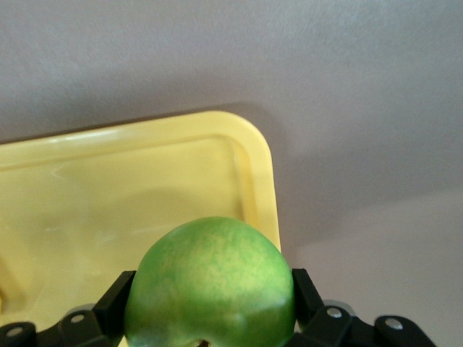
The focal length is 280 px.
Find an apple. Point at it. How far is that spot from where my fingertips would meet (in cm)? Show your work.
Where the fingertips would meet: pixel (214, 276), depth ≈ 16.4 cm
Apple: pixel (210, 285), depth ≈ 10.9 cm
Forward = object depth − fingertip depth = 10.9 − 16.4 = -5.5 cm
Right of the fingertips ≈ 0.2 cm
Down from the fingertips ≈ -1.6 cm
Distance = √(forward² + right² + down²) = √((-5.5)² + 0.2² + (-1.6)²) = 5.7 cm
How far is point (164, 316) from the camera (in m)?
0.107
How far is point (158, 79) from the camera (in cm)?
19.1
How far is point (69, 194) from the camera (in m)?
0.217
